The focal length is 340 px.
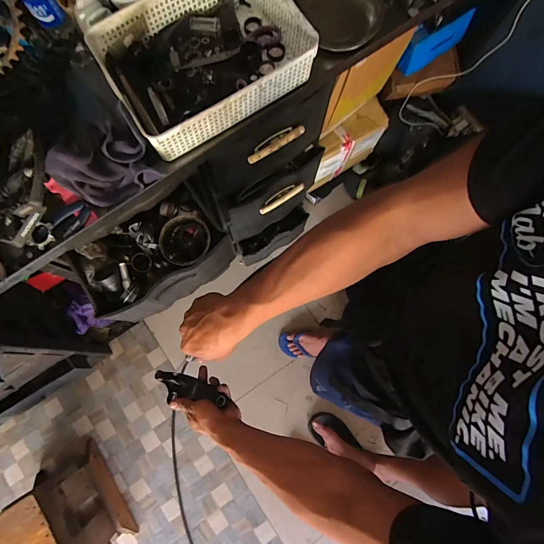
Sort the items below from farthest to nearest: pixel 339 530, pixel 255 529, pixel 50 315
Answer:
1. pixel 255 529
2. pixel 50 315
3. pixel 339 530

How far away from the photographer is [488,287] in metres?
0.268

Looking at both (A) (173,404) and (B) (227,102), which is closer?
(B) (227,102)

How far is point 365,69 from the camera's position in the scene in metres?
0.912

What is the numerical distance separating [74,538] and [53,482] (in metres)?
0.197

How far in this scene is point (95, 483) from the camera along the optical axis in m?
1.188

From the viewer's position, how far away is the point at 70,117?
62.6 centimetres

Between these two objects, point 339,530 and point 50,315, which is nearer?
point 339,530

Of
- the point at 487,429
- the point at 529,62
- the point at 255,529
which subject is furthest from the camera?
the point at 255,529

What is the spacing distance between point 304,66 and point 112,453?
4.745 feet

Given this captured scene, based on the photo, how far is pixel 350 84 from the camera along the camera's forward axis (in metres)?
0.915

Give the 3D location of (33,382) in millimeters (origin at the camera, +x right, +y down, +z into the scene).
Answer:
(-812, 376, 1073)

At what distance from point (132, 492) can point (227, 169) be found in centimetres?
127.8

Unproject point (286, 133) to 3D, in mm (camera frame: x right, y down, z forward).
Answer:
(28, -298, 751)

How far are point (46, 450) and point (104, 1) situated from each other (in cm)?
150.6

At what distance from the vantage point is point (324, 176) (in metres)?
1.263

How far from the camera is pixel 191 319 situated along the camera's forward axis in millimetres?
463

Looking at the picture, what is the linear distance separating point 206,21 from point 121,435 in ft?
4.548

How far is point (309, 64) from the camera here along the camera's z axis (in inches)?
23.55

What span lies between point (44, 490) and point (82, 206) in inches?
37.82

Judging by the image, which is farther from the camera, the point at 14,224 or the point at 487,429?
the point at 14,224

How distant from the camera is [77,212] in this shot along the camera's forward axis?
0.575 meters

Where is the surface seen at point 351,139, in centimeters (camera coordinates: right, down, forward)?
(24.2, -41.0, 109.3)
